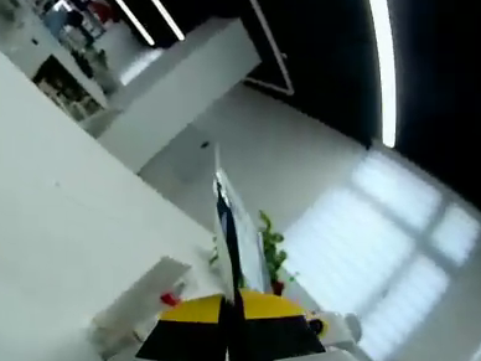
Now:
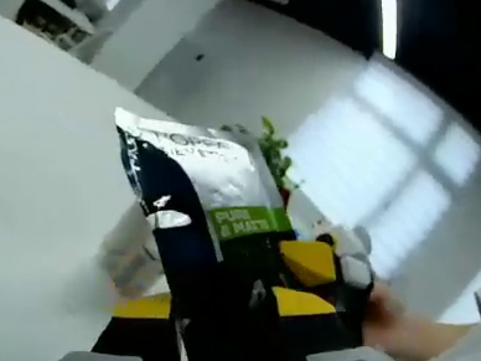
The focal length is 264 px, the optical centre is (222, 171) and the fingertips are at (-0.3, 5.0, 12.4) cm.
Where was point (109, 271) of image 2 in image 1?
[96, 345]
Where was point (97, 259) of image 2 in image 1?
[87, 332]
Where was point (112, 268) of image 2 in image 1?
[99, 343]
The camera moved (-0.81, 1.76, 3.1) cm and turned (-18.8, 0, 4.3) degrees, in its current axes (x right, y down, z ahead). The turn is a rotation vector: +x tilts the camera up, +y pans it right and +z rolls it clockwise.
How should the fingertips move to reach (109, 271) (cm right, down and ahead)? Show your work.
In image 1: (96, 345)
Lens distortion: too large to triangulate
Estimated depth ~ 31.2 cm
Right of the camera ~ -15.1 cm
Down from the camera ~ 13.4 cm
Offset = (right, down, depth) - fingertips = (-15.1, 13.4, 31.2) - (-0.3, 5.0, 12.4) = (-14.8, 8.4, 18.8) cm
Is that point where the fingertips would close? no
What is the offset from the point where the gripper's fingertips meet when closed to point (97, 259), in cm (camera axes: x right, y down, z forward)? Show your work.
In image 1: (87, 332)
Lens distortion: too large to triangulate
Estimated depth ~ 31.3 cm
Right of the camera ~ -16.9 cm
Down from the camera ~ 12.0 cm
Offset = (right, down, depth) - fingertips = (-16.9, 12.0, 31.3) - (-0.3, 5.0, 12.4) = (-16.6, 7.0, 18.9) cm
Is that point where the fingertips would close? no
